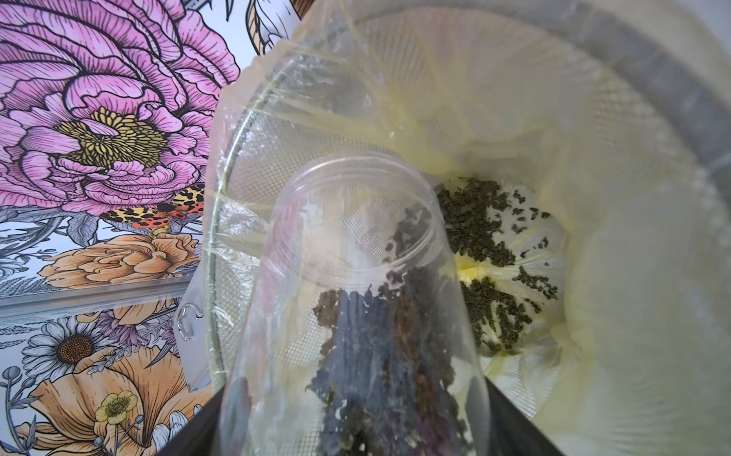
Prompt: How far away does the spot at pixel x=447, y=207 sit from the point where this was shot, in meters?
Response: 0.358

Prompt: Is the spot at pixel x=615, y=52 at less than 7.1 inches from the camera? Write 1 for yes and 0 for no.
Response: 1

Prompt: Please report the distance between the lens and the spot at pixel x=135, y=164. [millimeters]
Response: 332

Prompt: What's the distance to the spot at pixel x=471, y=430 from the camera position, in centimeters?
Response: 6.4

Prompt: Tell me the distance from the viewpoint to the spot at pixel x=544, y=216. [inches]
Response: 11.7

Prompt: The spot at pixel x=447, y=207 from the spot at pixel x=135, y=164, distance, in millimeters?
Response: 408

